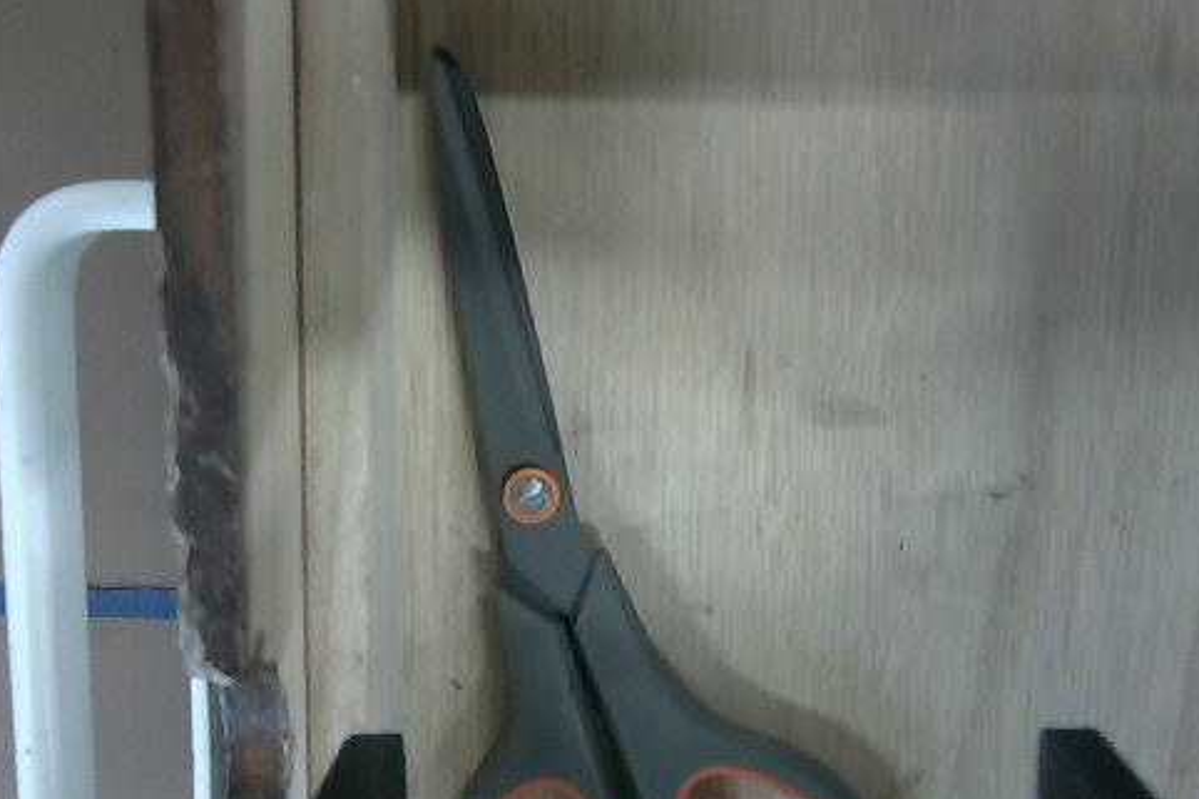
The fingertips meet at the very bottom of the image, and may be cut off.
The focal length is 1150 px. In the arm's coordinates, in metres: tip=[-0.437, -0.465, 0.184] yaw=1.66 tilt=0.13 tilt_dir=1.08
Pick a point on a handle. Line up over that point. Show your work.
Handle: at (677, 747)
Going straight down, the gripper lands at: (652, 593)
Gap right in the picture ≈ 0.003 m
Gap up in the picture ≈ -0.028 m
Picture right, in the arm's axes = (cos(yaw), sin(yaw)) = (cos(1.66), sin(1.66)) = (-0.089, 0.996)
Picture up, in the arm's axes = (-sin(yaw), cos(yaw)) = (-0.996, -0.089)
Move = gap right × picture right + gap up × picture up = 0.003 × (-0.089, 0.996) + (-0.028) × (-0.996, -0.089) = (0.028, 0.005) m
New position = tip + move = (-0.437, -0.465) + (0.028, 0.005) = (-0.409, -0.460) m
Distance to move = √(0.028² + 0.005²) = 0.028 m
Lined up before moving (within 0.02 m)? 0.028 ≥ 0.02, so no
